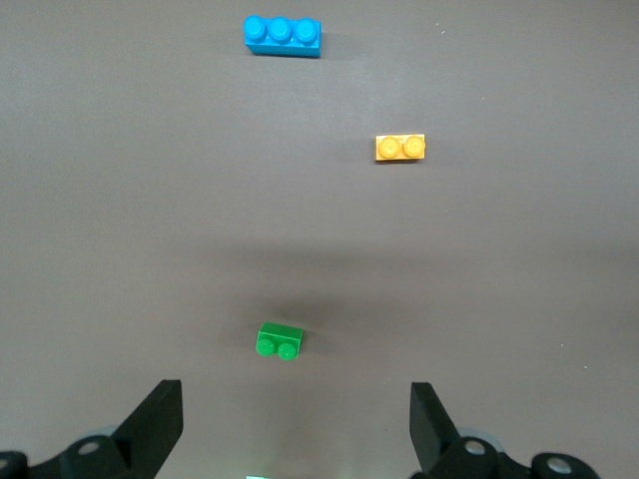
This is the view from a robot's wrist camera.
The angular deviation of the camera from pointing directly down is 12 degrees.
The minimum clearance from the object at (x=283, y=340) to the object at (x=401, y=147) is 27.1 centimetres.
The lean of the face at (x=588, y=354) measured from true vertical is 90 degrees.
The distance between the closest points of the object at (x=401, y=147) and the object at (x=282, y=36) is 12.7 centimetres.
